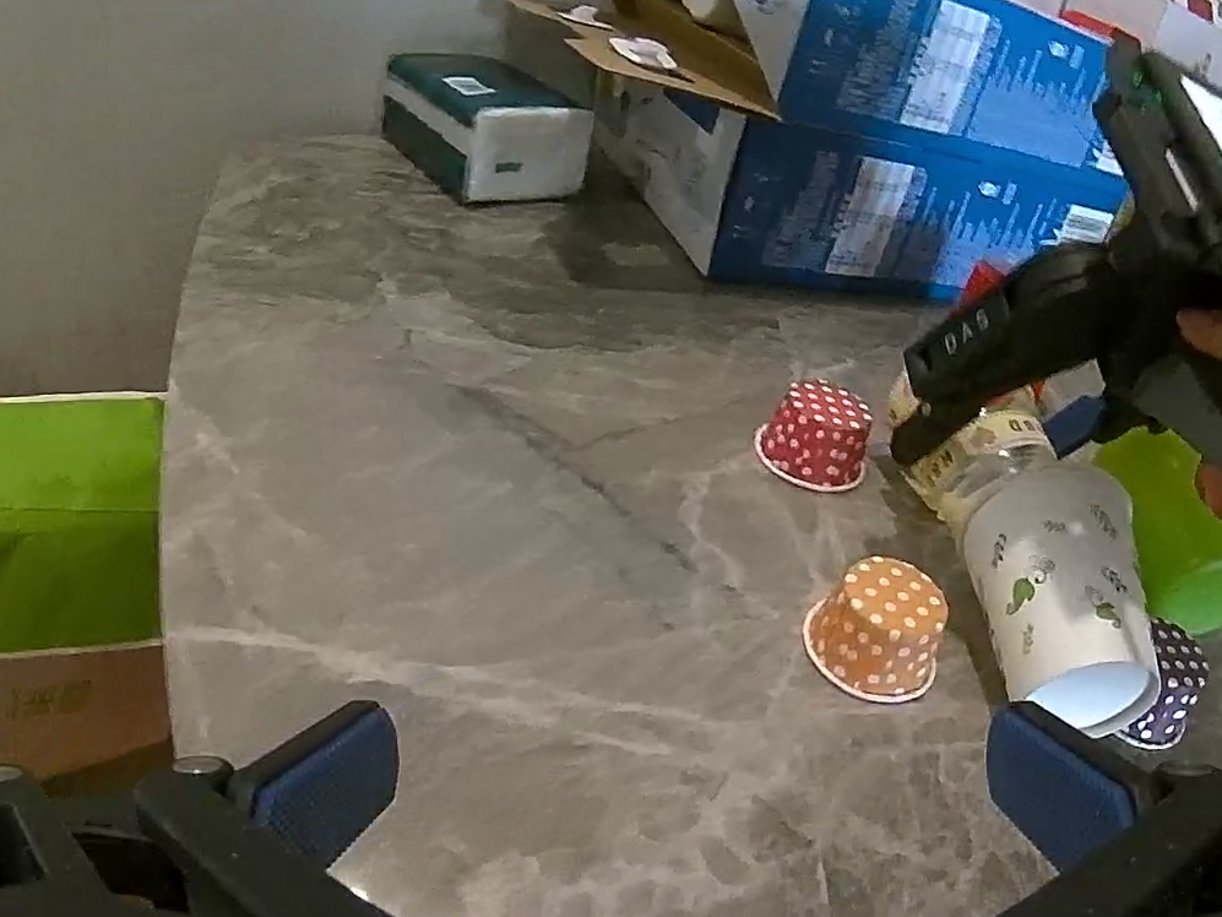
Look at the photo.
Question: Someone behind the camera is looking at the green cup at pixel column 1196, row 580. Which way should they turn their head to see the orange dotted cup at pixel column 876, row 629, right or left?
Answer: left

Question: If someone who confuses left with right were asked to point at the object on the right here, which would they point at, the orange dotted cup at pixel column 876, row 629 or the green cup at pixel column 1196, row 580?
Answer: the orange dotted cup

